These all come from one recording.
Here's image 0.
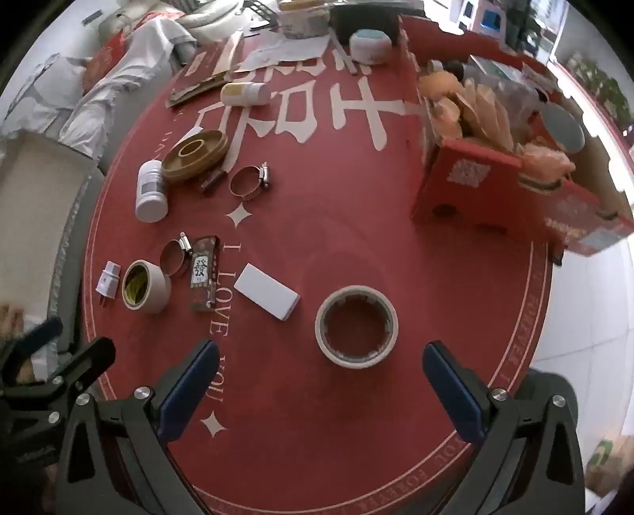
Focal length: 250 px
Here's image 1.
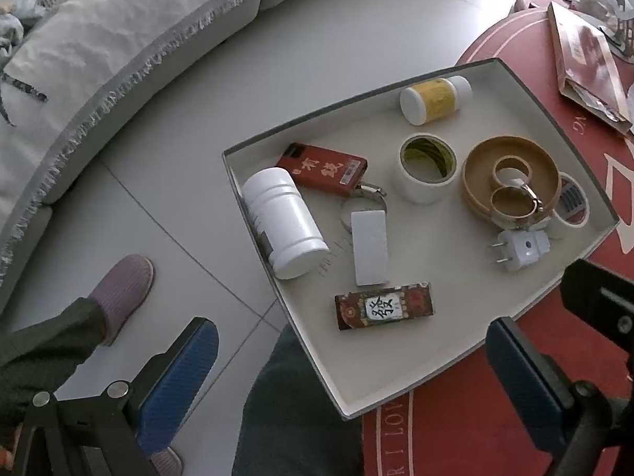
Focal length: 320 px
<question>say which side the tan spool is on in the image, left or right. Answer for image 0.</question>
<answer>left</answer>
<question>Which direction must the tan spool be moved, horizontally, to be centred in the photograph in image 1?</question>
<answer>left</answer>
